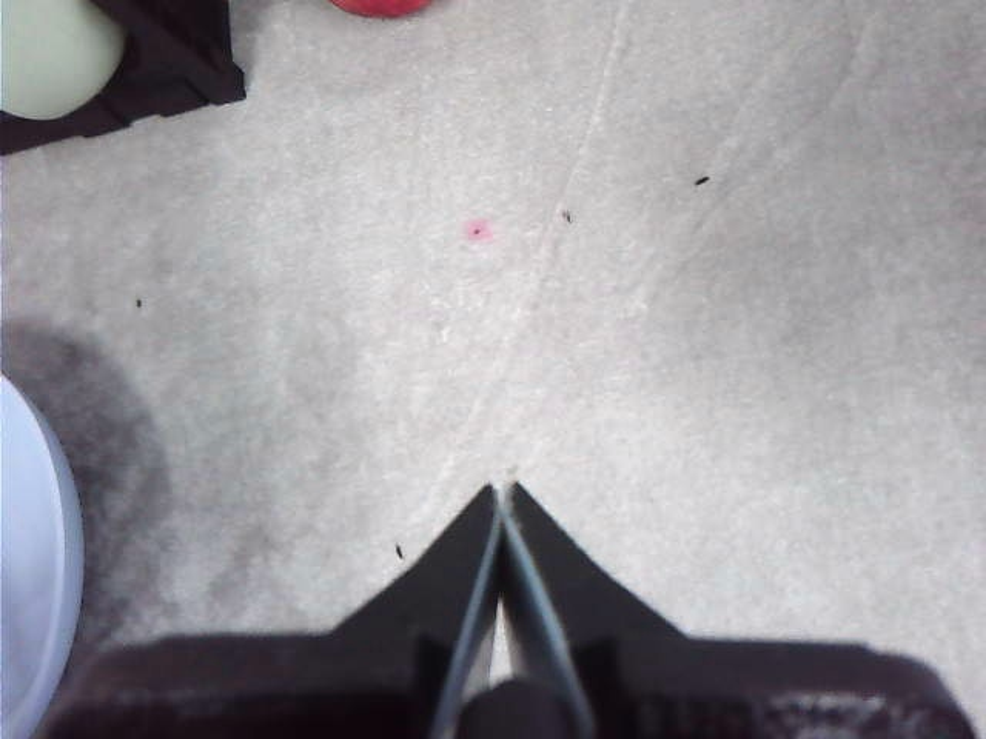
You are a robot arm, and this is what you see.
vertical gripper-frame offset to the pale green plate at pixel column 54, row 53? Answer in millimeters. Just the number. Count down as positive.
-88
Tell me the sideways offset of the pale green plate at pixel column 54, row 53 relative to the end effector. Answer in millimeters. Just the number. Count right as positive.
-158
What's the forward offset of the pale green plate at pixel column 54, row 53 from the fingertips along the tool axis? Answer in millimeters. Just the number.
152
